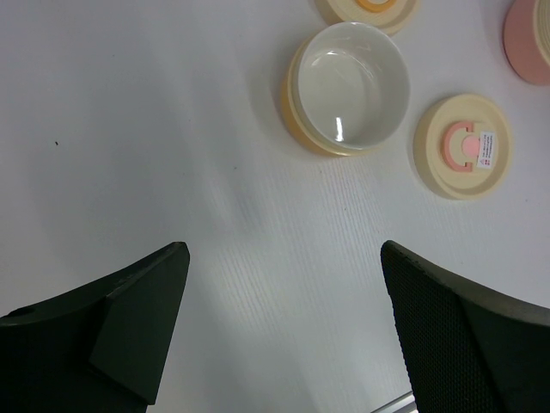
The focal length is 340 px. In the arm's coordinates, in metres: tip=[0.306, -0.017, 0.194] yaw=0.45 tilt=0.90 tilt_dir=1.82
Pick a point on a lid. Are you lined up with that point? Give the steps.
Lid: pixel (462, 138)
Where the gripper would land if lowered straight down: (240, 227)
Offset right in the image ≈ 0.238 m
Offset up in the image ≈ 0.091 m
Image right, in the arm's axes = (cos(yaw), sin(yaw)) = (cos(0.45), sin(0.45)) = (0.900, 0.435)
Image up, in the arm's axes = (-sin(yaw), cos(yaw)) = (-0.435, 0.900)
Move = offset right · image right + offset up · image up = 0.238 · (0.900, 0.435) + 0.091 · (-0.435, 0.900) = (0.175, 0.185) m
Target = tip + move = (0.306, -0.017) + (0.175, 0.185) = (0.481, 0.168) m
Length of the move = √(0.175² + 0.185²) = 0.255 m
Lined up (within 0.02 m)? 0.255 ≥ 0.02, so no
